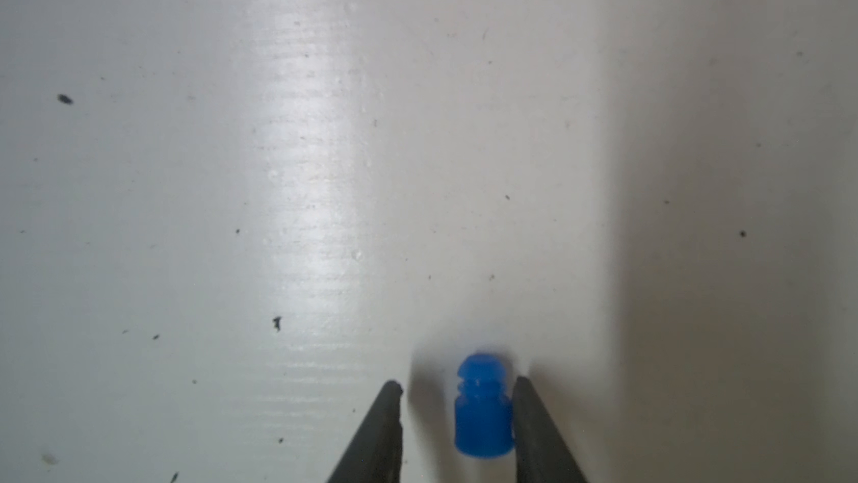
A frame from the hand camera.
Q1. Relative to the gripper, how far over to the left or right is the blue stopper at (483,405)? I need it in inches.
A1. 0.3 inches right

